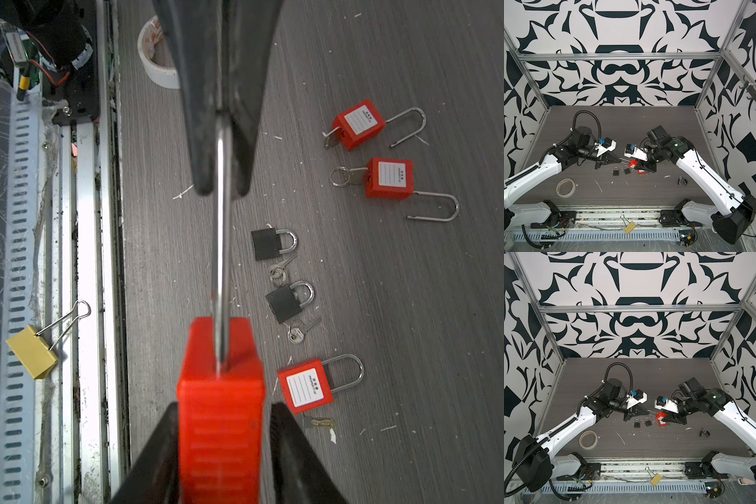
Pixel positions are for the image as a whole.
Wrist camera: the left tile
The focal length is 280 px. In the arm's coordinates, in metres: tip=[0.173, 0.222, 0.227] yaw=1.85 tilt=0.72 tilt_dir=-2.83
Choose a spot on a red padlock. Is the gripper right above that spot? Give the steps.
Red padlock: pixel (220, 393)
Where the gripper would land: (225, 416)
Offset right in the picture ≈ 0.001 m
Offset up in the picture ≈ 0.013 m
Picture right, in the arm's axes = (cos(yaw), sin(yaw)) = (cos(1.85), sin(1.85)) = (-0.276, 0.961)
Picture up, in the arm's axes = (-sin(yaw), cos(yaw)) = (-0.961, -0.276)
Move = offset right × picture right + offset up × picture up = 0.001 × (-0.276, 0.961) + 0.013 × (-0.961, -0.276) = (-0.013, -0.003) m
Target = tip + move = (0.173, 0.222) + (-0.013, -0.003) = (0.160, 0.219) m
Length of the move = √((-0.013)² + (-0.003)²) = 0.013 m
Lined up (within 0.02 m)? 0.013 < 0.02, so yes
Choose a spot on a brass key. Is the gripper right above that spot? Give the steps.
Brass key: pixel (321, 422)
Where the gripper would land: (225, 416)
Offset right in the picture ≈ 0.091 m
Offset up in the picture ≈ -0.060 m
Picture right, in the arm's axes = (cos(yaw), sin(yaw)) = (cos(1.85), sin(1.85)) = (-0.276, 0.961)
Picture up, in the arm's axes = (-sin(yaw), cos(yaw)) = (-0.961, -0.276)
Move = offset right × picture right + offset up × picture up = 0.091 × (-0.276, 0.961) + (-0.060) × (-0.961, -0.276) = (0.033, 0.104) m
Target = tip + move = (0.173, 0.222) + (0.033, 0.104) = (0.206, 0.326) m
Length of the move = √(0.033² + 0.104²) = 0.109 m
Lined up (within 0.02 m)? 0.109 ≥ 0.02, so no
